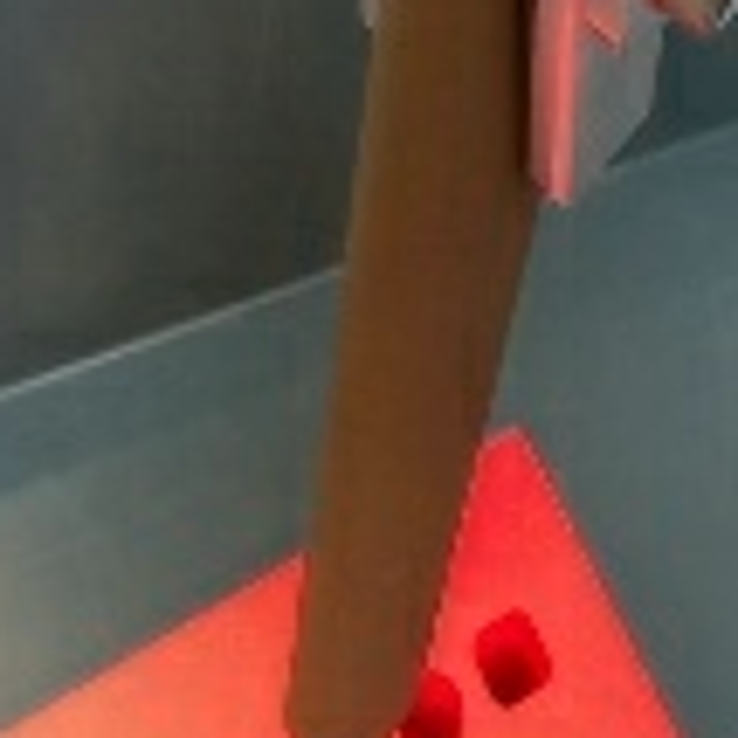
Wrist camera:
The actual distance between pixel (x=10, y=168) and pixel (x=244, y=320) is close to 9.2 cm.
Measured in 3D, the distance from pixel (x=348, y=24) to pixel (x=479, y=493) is 13.2 cm.
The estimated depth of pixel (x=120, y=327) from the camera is 39.0 cm.
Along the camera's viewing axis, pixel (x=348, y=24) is 36.4 cm out.
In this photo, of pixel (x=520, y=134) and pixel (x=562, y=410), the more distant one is pixel (x=562, y=410).
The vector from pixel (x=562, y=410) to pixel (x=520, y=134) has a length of 24.6 cm.
